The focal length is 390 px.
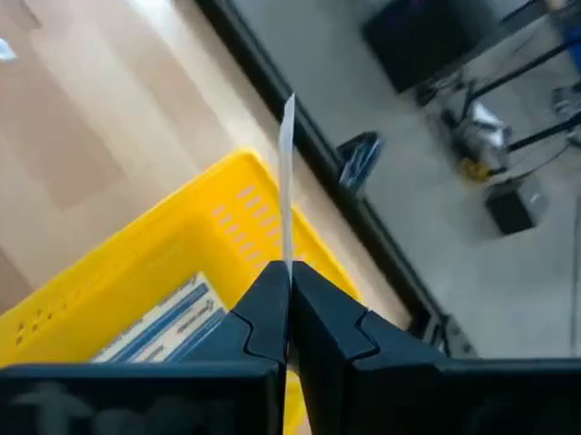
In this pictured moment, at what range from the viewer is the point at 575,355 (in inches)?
114.15

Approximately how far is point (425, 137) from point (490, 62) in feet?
4.097

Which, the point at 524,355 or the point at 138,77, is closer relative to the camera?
the point at 138,77

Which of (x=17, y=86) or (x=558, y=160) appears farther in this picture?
(x=558, y=160)

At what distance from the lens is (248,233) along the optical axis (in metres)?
0.236

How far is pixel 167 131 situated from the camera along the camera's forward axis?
24.7 centimetres

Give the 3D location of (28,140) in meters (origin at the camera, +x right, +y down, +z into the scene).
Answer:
(-0.133, -0.039, 0.188)

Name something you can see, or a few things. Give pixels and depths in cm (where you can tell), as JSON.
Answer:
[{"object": "thin white packet", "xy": [286, 169]}, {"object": "striped strip", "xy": [164, 320], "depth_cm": 20.1}, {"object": "yellow tray", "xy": [115, 301], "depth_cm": 18.9}]

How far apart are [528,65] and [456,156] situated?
1068 millimetres

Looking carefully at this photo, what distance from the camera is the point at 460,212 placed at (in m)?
2.493

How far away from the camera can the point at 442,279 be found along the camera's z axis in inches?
82.76

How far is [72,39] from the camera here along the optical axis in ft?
0.728

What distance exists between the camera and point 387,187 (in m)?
2.061

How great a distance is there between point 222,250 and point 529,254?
10.641 feet

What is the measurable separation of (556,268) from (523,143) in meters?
1.009

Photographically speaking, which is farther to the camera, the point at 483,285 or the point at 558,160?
the point at 558,160

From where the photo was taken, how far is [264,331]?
0.219 ft

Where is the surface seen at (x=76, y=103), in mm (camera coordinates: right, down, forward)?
(-120, -64, 211)
